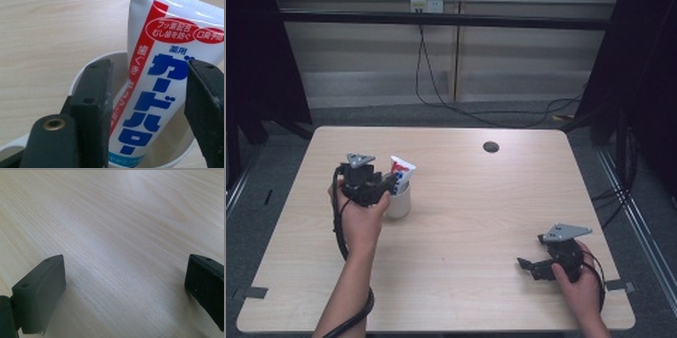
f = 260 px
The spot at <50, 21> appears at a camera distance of 30.9 cm.
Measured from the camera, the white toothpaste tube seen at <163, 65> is 11.6 cm away.
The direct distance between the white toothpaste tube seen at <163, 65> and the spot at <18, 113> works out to 16.7 cm.
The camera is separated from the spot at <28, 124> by 23.6 cm.
